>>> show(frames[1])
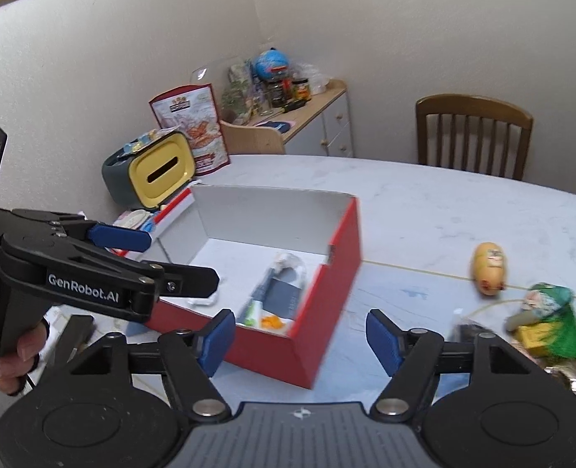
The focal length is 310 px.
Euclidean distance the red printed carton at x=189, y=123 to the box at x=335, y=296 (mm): 573
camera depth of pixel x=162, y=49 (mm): 755
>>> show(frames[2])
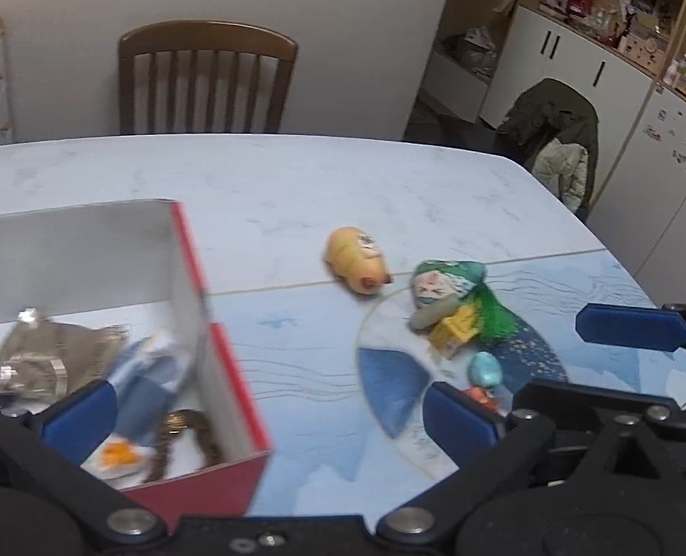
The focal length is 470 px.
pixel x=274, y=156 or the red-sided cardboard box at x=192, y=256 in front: red-sided cardboard box at x=192, y=256
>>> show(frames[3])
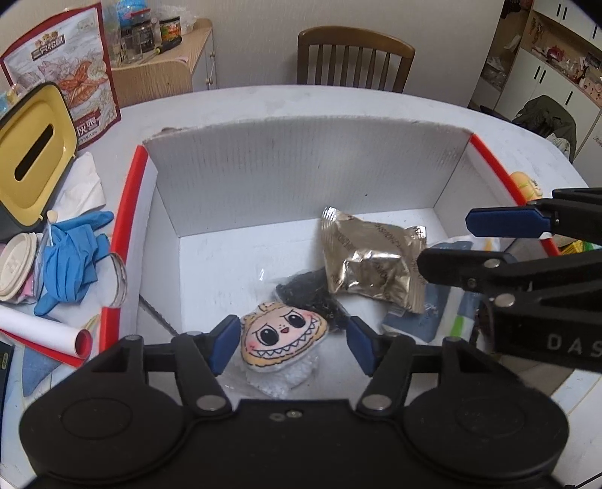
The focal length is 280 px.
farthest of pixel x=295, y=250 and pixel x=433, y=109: pixel x=433, y=109
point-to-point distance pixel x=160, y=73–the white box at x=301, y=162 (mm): 387
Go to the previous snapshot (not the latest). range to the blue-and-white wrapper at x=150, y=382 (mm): 279
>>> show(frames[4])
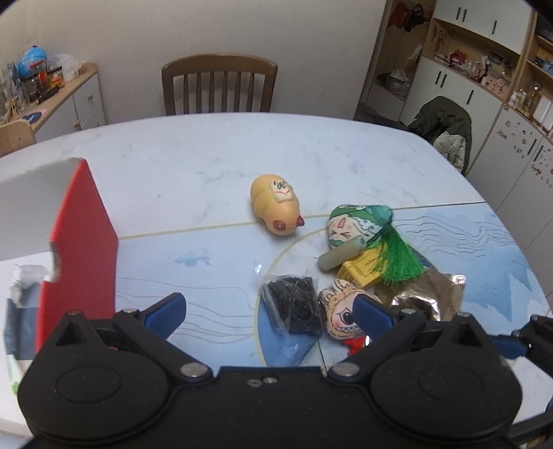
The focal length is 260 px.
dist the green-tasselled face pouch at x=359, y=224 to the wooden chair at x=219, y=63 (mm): 897
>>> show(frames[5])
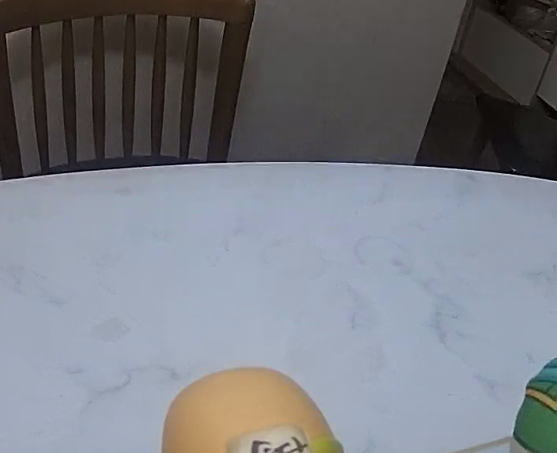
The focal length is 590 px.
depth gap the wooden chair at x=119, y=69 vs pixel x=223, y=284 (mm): 603
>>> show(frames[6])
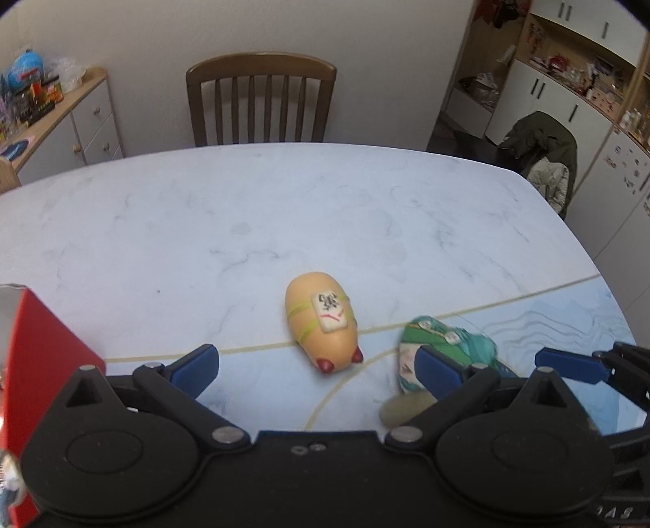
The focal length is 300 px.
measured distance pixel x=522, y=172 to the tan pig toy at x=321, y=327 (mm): 1344
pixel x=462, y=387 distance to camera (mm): 80
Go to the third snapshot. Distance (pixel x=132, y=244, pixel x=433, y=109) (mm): 550
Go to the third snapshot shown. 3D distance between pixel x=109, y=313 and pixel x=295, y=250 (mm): 170
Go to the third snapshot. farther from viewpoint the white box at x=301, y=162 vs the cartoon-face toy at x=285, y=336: white box
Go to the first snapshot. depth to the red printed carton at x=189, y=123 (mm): 699
